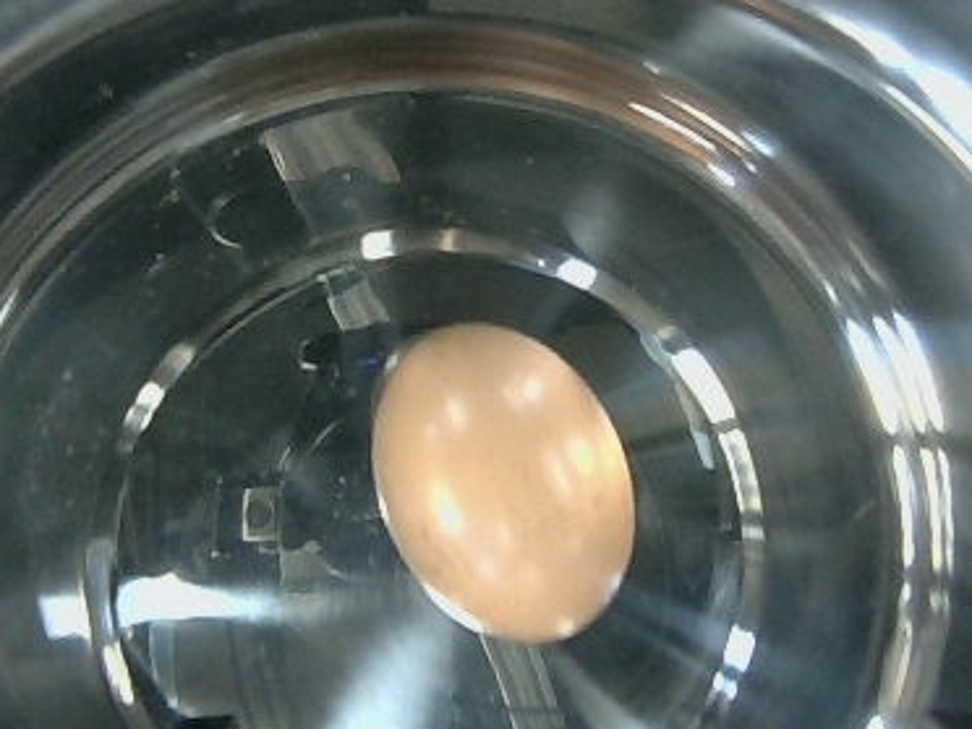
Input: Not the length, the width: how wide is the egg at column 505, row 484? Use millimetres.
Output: Approximately 50 mm
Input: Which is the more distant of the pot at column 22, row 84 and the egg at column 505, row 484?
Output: The egg
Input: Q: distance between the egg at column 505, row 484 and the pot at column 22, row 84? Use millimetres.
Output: Approximately 119 mm
